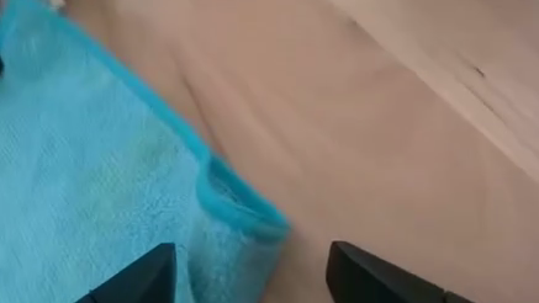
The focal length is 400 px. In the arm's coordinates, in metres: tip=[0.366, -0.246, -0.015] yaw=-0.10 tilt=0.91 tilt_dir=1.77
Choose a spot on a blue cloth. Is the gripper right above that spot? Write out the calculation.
Blue cloth: pixel (70, 176)
Where the gripper would land: (257, 263)
Gap right in the image: about -0.067 m
Gap up in the image: about 0.040 m
Image right, in the arm's axes = (cos(yaw), sin(yaw)) = (cos(-0.10), sin(-0.10)) = (0.995, -0.100)
Image up, in the arm's axes = (-sin(yaw), cos(yaw)) = (0.100, 0.995)
Move = gap right * image right + gap up * image up = -0.067 * (0.995, -0.100) + 0.040 * (0.100, 0.995) = (-0.063, 0.046) m
Target = tip + move = (0.366, -0.246) + (-0.063, 0.046) = (0.303, -0.200) m
Length of the move = sqrt((-0.063)^2 + 0.046^2) = 0.078 m
Lined up (within 0.02 m)? 0.078 >= 0.02, so no
